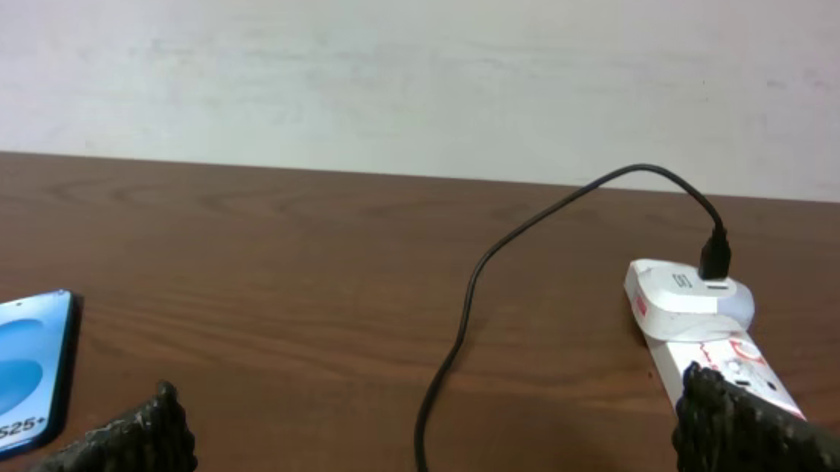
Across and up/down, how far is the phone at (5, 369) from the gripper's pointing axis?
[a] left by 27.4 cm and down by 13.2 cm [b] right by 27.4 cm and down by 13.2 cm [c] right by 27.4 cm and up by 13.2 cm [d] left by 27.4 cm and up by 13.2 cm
a
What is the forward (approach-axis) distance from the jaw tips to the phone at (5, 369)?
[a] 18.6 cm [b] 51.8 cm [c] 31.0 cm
a
